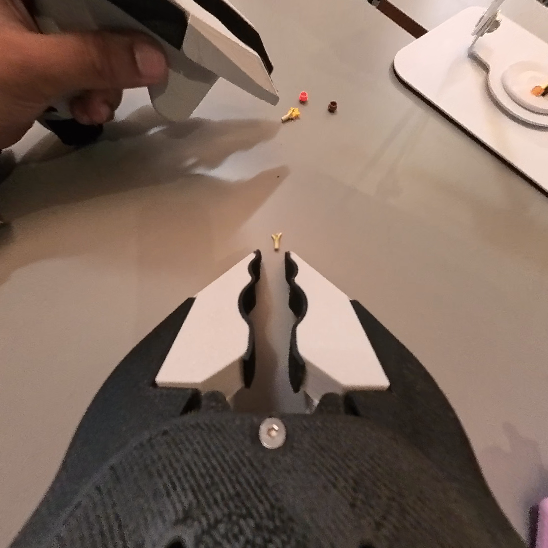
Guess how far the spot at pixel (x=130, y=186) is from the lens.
Depth: 6.6 inches.

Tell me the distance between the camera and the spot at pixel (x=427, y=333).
Close to 6.0 inches.

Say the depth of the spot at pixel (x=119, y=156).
About 6.9 inches.

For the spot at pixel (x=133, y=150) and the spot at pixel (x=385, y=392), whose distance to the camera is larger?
It would be the spot at pixel (x=133, y=150).

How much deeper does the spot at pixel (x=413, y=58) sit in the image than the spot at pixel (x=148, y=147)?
Approximately 1.7 inches.

